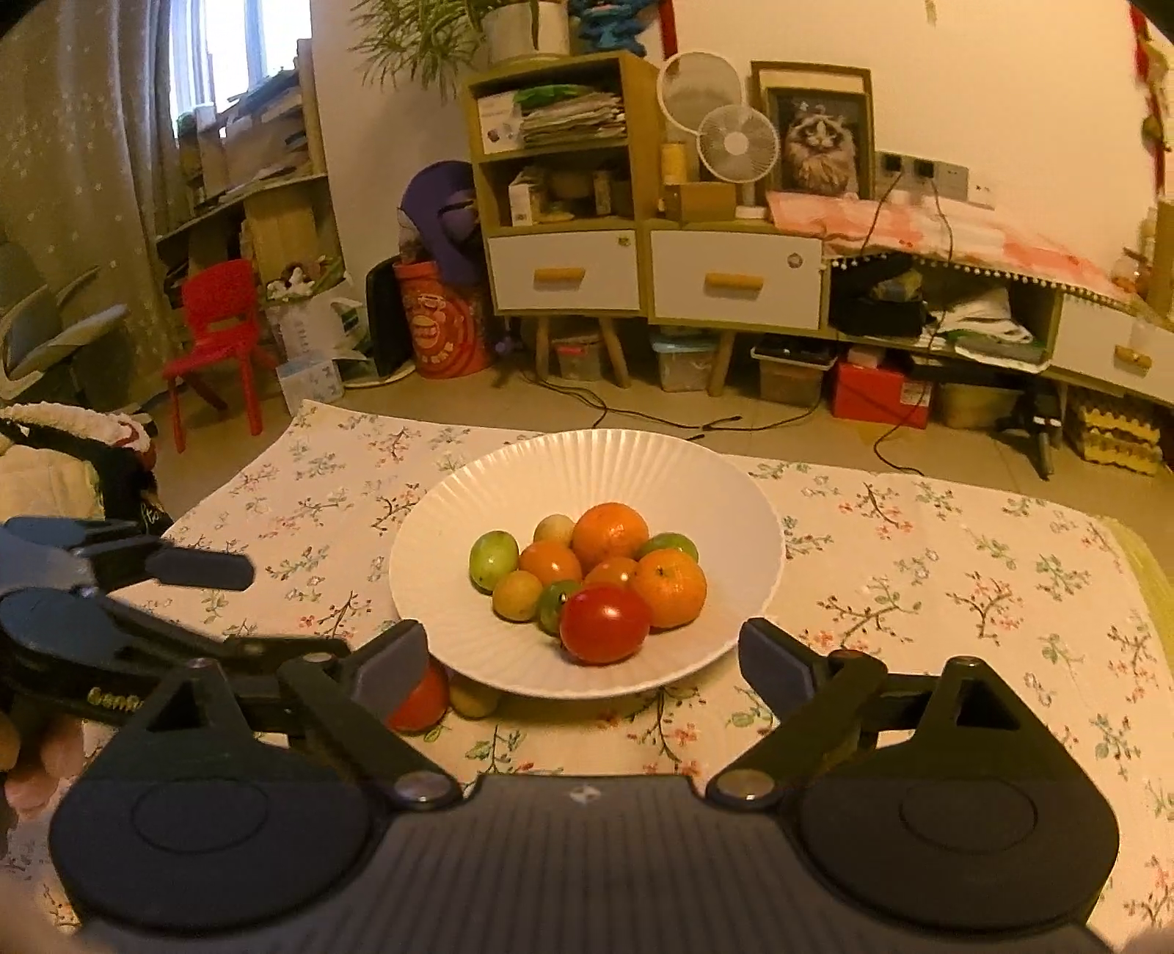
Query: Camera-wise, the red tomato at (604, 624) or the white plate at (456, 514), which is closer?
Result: red tomato
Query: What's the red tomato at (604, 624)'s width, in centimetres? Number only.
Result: 3.9
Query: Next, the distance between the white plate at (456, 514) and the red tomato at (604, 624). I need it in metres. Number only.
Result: 0.141
